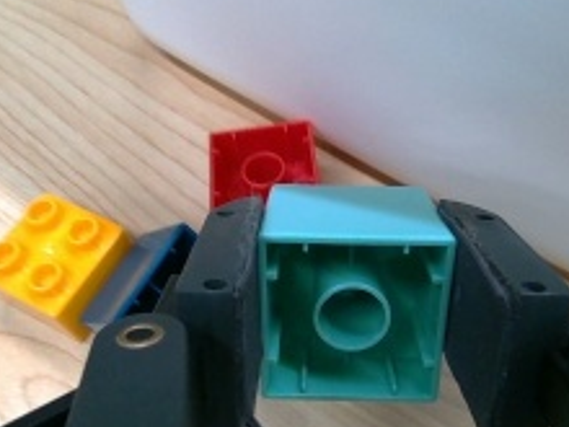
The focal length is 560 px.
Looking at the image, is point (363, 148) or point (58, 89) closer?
point (363, 148)

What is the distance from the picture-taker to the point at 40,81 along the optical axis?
23.4 centimetres

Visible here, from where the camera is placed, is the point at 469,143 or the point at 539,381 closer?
the point at 539,381

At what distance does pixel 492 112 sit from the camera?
0.406ft

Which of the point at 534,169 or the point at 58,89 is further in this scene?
the point at 58,89

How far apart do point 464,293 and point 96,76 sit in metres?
0.19

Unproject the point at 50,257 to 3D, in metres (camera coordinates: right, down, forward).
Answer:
(-0.066, 0.012, 0.160)

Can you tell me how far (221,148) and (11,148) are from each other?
0.09 metres

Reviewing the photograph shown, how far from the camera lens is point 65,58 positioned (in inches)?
9.47

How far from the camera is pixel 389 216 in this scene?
0.328ft

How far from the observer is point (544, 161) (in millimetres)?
124

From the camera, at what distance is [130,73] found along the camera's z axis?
0.23 meters

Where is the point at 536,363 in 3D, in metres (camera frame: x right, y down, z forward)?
(0.034, 0.020, 0.075)

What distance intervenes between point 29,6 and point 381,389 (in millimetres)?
249

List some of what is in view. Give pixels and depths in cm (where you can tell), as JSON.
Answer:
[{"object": "red block", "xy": [262, 159], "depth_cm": 16.9}, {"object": "teal block", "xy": [353, 293]}, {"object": "blue block", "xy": [143, 275], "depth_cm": 14.1}, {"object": "white bin", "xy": [534, 73], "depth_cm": 10.9}, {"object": "yellow block", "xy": [53, 260], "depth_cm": 15.9}]

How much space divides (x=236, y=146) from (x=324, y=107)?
0.03 meters

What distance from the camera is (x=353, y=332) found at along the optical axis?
0.10 m

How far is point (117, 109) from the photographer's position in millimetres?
219
